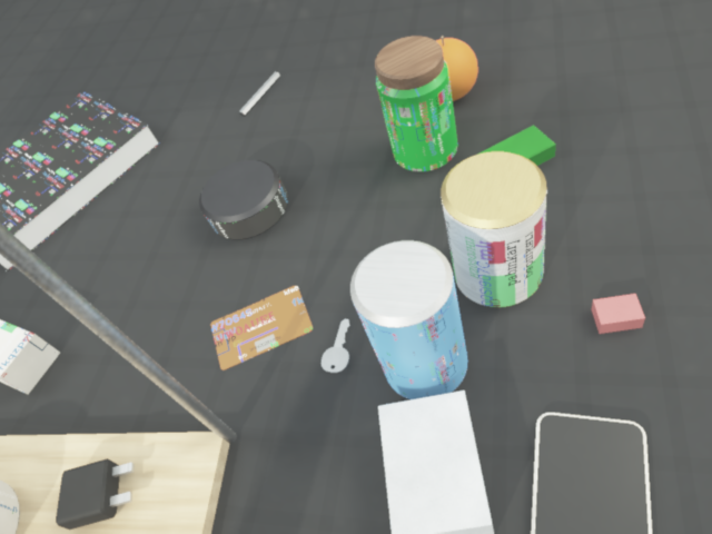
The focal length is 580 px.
the can located at (412, 317)-the card located at (260, 327) closer to camera: the can
distance camera to the jar located at (416, 102): 51.0 cm
camera range to the plug located at (91, 493): 42.5 cm
the surface at (214, 58) depth value: 80.6 cm
the surface at (387, 386) ↔ the can located at (412, 317) distance: 12.8 cm
the surface at (458, 297)-to-surface at (542, 128) depth gap: 9.4 cm
